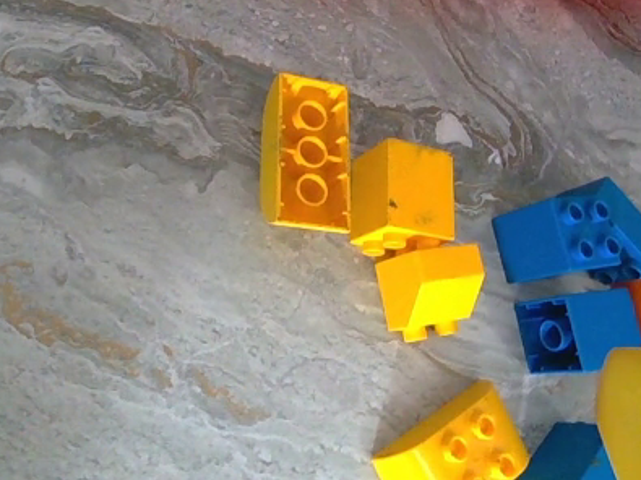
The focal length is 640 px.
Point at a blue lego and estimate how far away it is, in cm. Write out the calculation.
Pixel: (568, 331)
Edges: (523, 342), (638, 322)
Size in pixels = sqrt((638 - 523)**2 + (342 - 322)**2) = 117 px
True size ~ 4.9 cm
Distance = focal length * true size / size in pixels = 640 * 4.9 / 117 = 26.8 cm
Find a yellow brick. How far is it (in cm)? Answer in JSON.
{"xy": [442, 472], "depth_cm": 23.3}
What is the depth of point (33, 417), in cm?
20.9
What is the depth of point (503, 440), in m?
0.248
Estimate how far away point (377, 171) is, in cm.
26.2
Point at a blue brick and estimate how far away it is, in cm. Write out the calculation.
Pixel: (589, 229)
Edges: (570, 189), (591, 274)
Size in pixels = sqrt((591 - 570)**2 + (274 - 189)**2) = 88 px
True size ~ 3.9 cm
Distance = focal length * true size / size in pixels = 640 * 3.9 / 88 = 28.4 cm
